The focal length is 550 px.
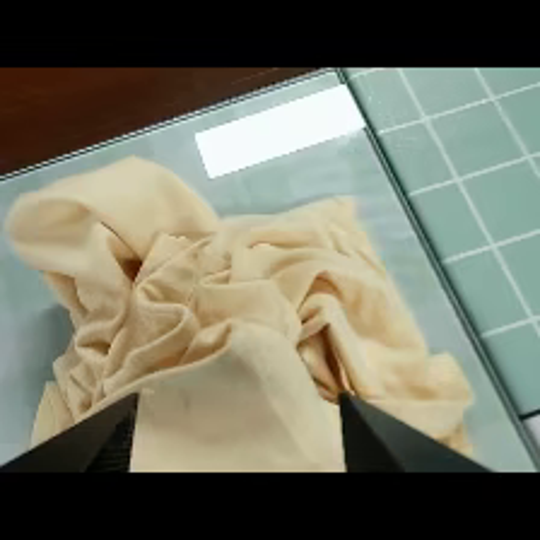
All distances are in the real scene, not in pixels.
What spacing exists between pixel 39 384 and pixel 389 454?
245 mm

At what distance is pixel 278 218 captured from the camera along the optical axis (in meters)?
0.347

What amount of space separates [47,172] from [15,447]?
0.183 meters

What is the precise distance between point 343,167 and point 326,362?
13.5cm

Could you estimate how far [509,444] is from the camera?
0.305 metres

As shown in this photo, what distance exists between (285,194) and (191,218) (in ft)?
0.231

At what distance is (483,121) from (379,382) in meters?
0.193

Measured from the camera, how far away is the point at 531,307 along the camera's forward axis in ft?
1.080

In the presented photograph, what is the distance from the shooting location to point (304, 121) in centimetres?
37.9

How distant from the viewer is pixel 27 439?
0.325 metres

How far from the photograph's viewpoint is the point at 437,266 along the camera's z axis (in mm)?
341

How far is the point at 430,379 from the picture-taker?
1.031 feet

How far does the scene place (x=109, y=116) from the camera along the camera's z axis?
0.391 meters

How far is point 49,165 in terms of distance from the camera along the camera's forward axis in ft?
1.255

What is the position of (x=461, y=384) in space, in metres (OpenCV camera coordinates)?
(0.128, 0.048, 0.313)

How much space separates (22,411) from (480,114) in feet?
1.151

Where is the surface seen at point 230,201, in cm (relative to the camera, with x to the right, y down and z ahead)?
(-0.3, -6.5, 36.4)

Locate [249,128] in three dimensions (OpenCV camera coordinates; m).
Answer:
(0.010, -0.118, 0.380)
